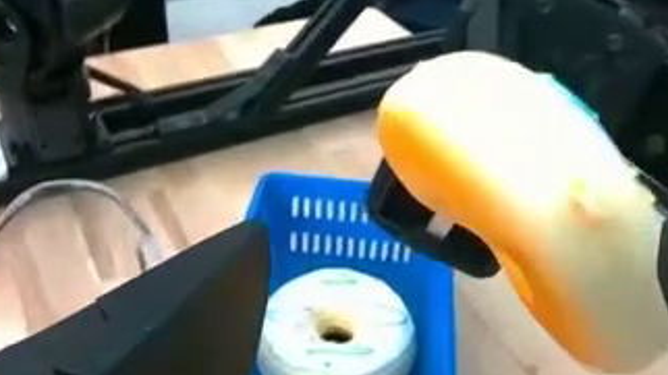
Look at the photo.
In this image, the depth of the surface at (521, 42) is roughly 7.7 inches.
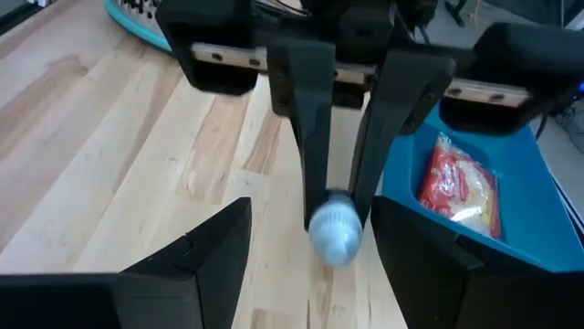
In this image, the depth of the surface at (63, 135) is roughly 10.5 inches.
